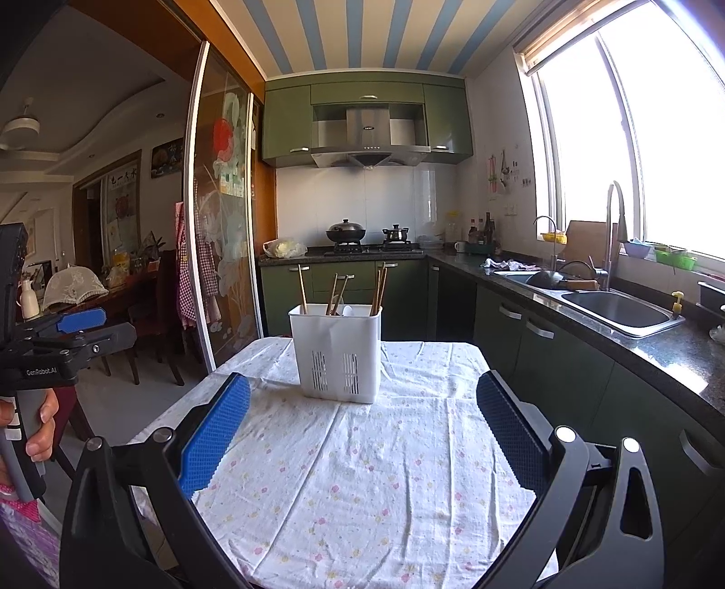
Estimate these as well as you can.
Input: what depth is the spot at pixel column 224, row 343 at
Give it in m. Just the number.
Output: 1.460
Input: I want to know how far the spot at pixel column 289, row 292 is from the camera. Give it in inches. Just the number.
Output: 82.2
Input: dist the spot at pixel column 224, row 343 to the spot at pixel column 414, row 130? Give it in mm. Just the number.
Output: 2392
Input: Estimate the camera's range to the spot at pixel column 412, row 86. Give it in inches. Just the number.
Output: 71.6
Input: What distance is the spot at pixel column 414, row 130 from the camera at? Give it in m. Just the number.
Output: 2.253
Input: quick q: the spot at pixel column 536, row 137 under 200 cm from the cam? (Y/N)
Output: Y
